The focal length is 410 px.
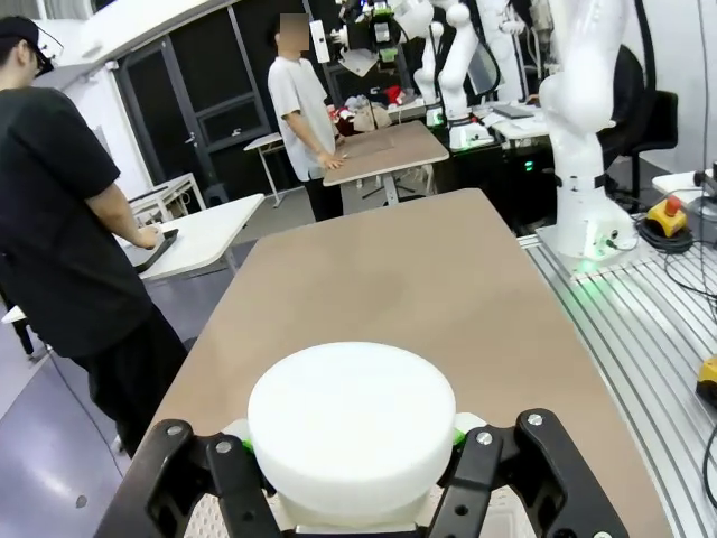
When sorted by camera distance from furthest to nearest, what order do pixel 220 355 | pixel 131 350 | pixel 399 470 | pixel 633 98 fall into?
pixel 633 98
pixel 131 350
pixel 220 355
pixel 399 470

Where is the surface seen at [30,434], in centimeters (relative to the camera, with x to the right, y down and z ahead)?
(-219.1, 106.2, 194.4)

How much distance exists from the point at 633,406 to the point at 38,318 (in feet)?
4.023

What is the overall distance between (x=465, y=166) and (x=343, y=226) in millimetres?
1116

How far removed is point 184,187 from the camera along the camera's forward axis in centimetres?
386.2

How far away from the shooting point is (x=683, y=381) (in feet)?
1.513

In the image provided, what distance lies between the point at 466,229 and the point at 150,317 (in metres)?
0.799

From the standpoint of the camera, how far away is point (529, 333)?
0.481m

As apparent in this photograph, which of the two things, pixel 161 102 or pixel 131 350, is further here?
pixel 161 102

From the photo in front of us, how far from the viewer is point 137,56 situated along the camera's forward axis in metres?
3.998

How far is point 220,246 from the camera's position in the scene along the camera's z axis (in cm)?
113.5

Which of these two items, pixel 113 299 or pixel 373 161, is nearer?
pixel 113 299

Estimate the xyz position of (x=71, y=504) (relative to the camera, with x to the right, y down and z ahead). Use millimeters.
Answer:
(-1397, 1119, 1402)

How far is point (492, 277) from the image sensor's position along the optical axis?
614mm

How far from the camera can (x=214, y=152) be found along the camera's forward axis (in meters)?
4.669

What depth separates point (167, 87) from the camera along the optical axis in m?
4.228

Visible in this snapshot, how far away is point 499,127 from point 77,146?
5.897ft

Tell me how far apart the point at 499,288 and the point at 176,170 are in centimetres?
502.7

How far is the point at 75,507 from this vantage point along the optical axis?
54.64 inches

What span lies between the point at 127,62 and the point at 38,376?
381.2 cm

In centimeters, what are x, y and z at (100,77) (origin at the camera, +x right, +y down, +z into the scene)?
(-325.0, -252.7, 398.9)

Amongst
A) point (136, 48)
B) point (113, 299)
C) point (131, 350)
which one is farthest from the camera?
point (136, 48)

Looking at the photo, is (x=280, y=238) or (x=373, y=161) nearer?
(x=280, y=238)
